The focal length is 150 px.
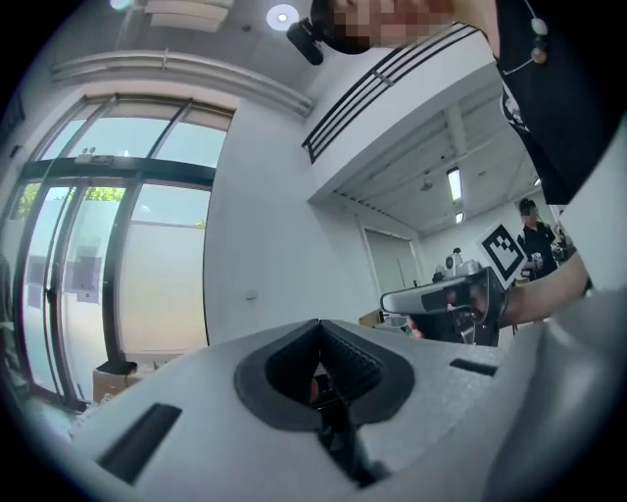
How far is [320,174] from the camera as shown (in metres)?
1.80

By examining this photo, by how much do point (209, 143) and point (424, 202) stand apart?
13.853ft

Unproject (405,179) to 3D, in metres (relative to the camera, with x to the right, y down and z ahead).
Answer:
(1.468, -1.115, 2.074)

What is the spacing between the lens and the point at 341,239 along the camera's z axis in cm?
212.5

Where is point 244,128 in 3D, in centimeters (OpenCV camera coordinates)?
(-102.7, -172.8, 167.3)

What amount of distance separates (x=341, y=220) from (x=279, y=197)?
3.460 ft

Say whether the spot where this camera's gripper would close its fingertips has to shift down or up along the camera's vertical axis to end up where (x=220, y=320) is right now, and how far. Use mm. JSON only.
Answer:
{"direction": "down", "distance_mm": 490}

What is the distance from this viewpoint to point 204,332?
1.04 meters

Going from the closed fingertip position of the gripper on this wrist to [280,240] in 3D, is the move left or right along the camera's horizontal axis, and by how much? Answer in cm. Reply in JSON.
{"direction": "left", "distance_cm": 36.4}

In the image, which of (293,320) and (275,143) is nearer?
(293,320)

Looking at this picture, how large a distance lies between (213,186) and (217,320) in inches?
47.18

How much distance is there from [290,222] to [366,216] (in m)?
1.78

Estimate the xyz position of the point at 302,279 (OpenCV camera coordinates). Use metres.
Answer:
(-0.135, 0.331, 1.497)

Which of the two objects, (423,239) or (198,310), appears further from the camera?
(423,239)

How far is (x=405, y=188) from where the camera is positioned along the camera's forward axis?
2306mm

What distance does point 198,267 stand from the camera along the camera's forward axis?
3.916ft

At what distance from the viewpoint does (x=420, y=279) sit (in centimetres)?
436.1

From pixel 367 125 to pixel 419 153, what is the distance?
0.88 m

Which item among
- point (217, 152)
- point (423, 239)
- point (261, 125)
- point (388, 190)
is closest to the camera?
point (217, 152)

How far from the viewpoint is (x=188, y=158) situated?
4.500ft

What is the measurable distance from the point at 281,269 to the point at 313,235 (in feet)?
2.04

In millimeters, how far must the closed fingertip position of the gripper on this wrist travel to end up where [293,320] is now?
1347

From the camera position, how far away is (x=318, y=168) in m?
1.83

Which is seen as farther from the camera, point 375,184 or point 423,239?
point 423,239

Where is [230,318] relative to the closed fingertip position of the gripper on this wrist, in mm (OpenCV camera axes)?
(-660, 489, 875)

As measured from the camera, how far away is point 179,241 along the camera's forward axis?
114.0cm

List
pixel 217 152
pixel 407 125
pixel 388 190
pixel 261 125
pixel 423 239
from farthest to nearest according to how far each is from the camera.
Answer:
1. pixel 423 239
2. pixel 388 190
3. pixel 261 125
4. pixel 217 152
5. pixel 407 125
